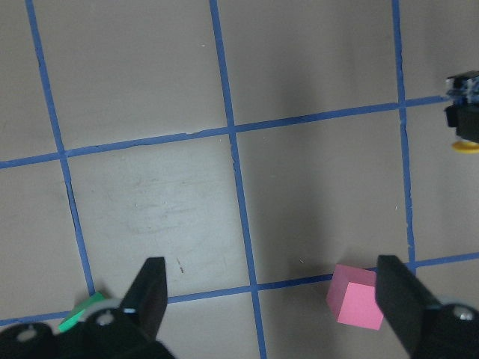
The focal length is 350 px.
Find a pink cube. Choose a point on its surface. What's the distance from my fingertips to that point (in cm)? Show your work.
Where the fingertips would meet: at (270, 263), depth ≈ 15.9 cm
Pink cube: at (352, 301), depth ≈ 46.6 cm
Ahead = object depth - fingertip depth = 46.6 - 15.9 = 30.7 cm
Right of the fingertips ≈ 13.0 cm
Down from the fingertips ≈ 12.5 cm
Distance = √(ahead² + right² + down²) = √(30.7² + 13.0² + 12.5²) = 35.6 cm
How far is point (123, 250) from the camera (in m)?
0.506
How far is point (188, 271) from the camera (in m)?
0.513
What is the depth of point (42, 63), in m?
0.462
